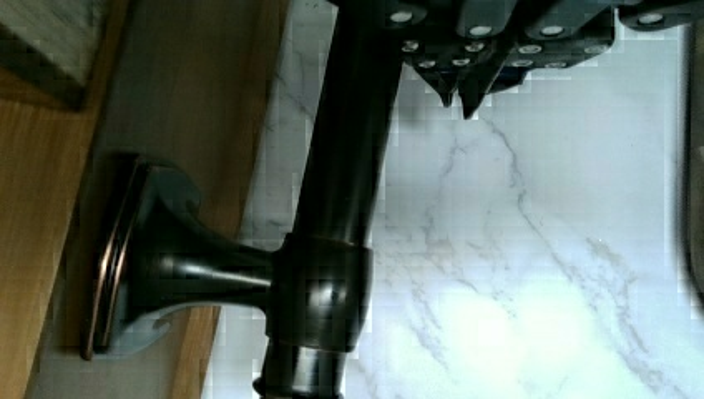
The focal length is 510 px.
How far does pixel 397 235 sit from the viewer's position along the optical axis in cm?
21.6

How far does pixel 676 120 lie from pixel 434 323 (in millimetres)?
138

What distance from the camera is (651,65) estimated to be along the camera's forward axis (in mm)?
227

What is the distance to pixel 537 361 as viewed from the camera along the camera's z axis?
0.684ft

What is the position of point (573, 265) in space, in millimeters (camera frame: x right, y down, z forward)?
(89, 30, 215)

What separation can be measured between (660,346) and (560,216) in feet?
0.215

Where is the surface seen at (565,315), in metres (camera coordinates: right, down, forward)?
(0.085, 0.050, 0.212)

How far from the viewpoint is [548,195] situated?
8.62 inches

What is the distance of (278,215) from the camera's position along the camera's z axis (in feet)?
0.705

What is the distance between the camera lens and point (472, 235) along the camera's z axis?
0.708 feet

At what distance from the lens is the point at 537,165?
22.1 centimetres

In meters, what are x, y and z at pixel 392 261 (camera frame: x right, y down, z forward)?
(0.014, 0.028, 0.214)

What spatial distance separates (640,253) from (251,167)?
0.166 m

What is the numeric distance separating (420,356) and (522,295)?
4.9cm

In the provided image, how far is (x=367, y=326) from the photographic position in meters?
0.210

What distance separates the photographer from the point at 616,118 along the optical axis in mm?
224

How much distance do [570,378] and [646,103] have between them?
0.122 m
